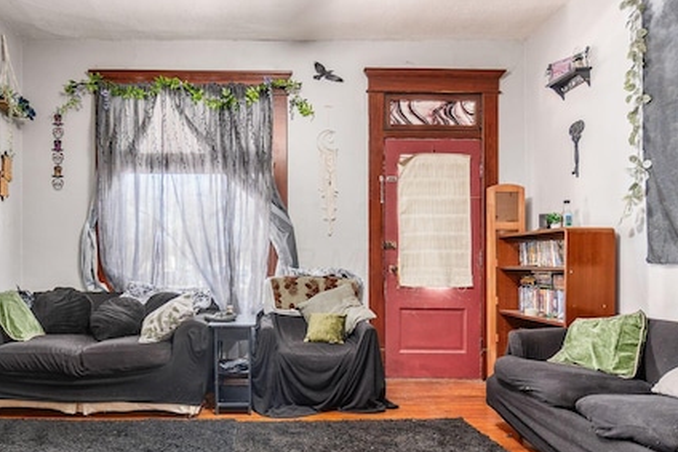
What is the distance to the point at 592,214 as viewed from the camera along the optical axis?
3835 mm

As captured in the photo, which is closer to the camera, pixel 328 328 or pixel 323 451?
pixel 323 451

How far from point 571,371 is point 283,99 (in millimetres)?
3174

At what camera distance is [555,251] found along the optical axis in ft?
12.2

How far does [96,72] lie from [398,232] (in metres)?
2.95

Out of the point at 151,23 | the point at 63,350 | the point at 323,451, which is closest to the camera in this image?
the point at 323,451

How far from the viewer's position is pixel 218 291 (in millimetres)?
4397

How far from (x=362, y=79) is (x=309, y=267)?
1733mm

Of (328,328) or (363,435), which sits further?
(328,328)

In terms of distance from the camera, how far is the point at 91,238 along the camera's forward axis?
4.39 m

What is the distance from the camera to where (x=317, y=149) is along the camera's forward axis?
15.5 ft

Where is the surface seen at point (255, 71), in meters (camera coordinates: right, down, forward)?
(-0.74, -1.35, 4.69)

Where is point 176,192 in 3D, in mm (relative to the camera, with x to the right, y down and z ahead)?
(-1387, -281, 4457)

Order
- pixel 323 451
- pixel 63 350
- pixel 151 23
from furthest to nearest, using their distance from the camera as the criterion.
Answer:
pixel 151 23 > pixel 63 350 > pixel 323 451

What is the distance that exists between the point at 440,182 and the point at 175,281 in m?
2.46

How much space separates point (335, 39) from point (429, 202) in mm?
1654

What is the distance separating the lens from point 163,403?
3.33m

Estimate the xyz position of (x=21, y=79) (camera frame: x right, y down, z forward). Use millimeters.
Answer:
(-2738, -1263, 4486)

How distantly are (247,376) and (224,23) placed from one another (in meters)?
2.81

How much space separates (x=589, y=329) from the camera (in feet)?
9.97

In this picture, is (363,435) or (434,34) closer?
(363,435)

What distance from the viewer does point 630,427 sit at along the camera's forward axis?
6.74 feet

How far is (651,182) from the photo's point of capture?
10.4 feet
